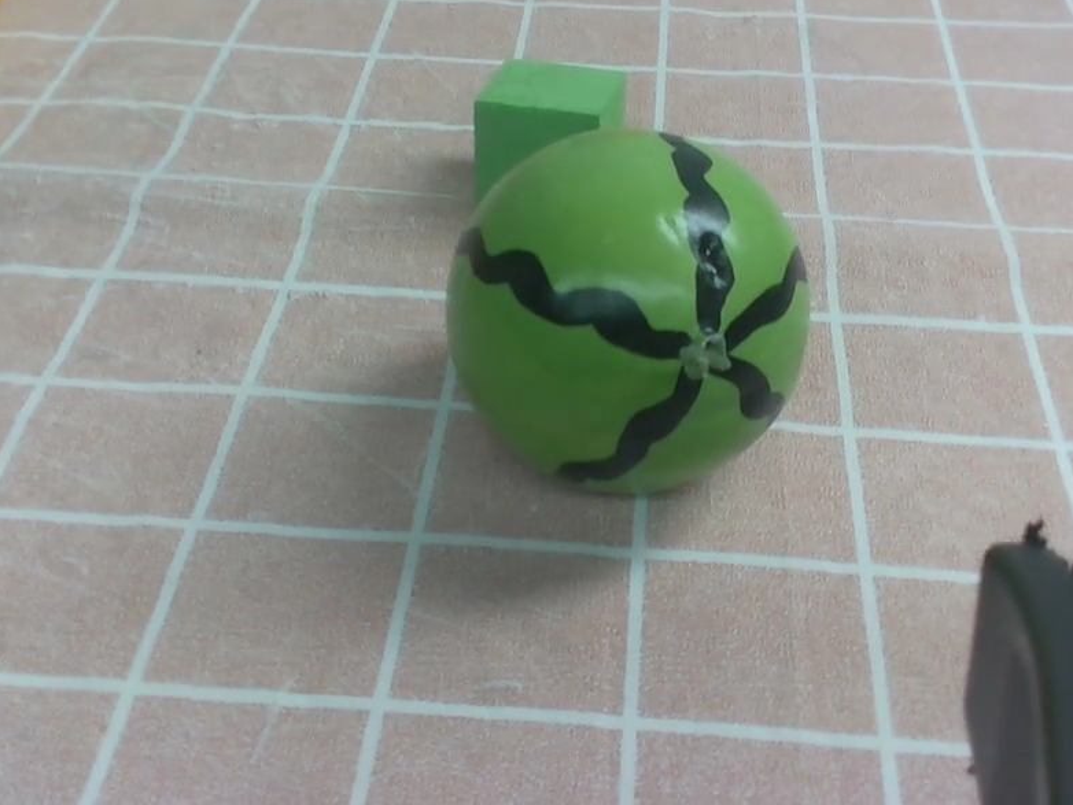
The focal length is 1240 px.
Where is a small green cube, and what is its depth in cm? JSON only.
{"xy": [546, 113], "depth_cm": 27.3}
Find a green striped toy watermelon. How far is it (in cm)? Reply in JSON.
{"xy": [629, 311], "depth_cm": 20.1}
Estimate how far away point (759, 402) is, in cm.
21.2
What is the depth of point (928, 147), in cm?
33.4
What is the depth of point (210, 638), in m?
0.223
